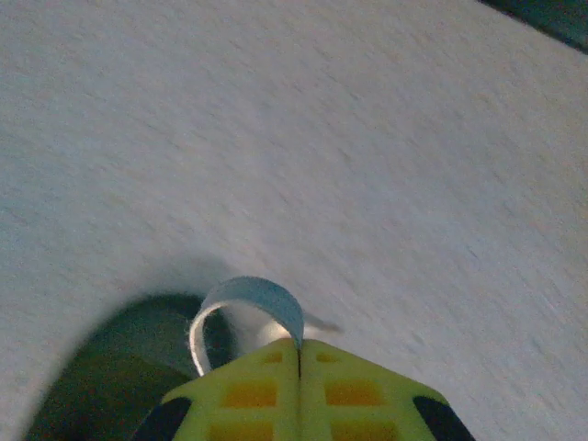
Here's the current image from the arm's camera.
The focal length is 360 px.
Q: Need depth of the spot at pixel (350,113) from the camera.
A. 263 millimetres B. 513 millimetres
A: A. 263 millimetres
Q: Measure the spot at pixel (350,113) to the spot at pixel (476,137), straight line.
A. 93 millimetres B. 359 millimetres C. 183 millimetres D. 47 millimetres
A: A. 93 millimetres
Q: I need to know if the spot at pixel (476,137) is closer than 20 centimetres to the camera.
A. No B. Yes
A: A. No
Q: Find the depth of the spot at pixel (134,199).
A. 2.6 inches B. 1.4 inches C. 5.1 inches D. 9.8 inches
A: D. 9.8 inches
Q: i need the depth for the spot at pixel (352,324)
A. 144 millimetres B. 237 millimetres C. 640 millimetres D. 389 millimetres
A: B. 237 millimetres
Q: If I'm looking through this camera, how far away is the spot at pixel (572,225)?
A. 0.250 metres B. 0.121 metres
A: A. 0.250 metres
